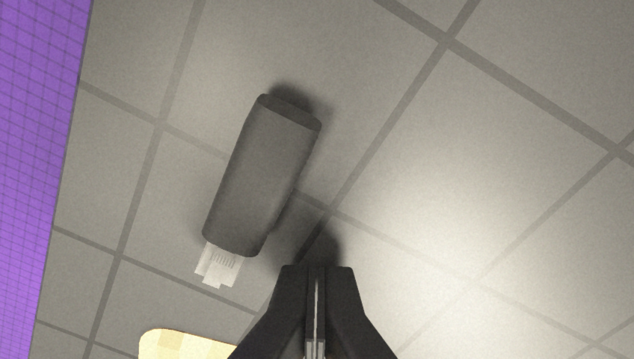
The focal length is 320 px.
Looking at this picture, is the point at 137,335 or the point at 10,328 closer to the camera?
the point at 137,335

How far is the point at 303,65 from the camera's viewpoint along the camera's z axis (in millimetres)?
75

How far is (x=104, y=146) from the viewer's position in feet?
0.289

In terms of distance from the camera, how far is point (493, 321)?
0.107 metres

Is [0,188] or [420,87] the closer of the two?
[420,87]

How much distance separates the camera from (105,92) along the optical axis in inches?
3.19

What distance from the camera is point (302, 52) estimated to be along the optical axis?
0.241ft

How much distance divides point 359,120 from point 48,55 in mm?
911

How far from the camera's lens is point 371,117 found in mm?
79

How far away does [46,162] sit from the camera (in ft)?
2.750

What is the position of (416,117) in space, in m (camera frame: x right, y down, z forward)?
(0.024, -0.015, 0.078)

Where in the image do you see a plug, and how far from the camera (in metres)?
(255,185), 0.077 metres

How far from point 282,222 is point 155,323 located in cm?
6.9

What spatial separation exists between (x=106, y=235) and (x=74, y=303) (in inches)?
1.51

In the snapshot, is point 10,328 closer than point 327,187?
No

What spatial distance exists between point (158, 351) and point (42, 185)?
1.008m

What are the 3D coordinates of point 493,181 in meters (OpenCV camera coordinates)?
(0.046, 0.000, 0.084)

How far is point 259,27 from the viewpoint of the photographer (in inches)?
2.82
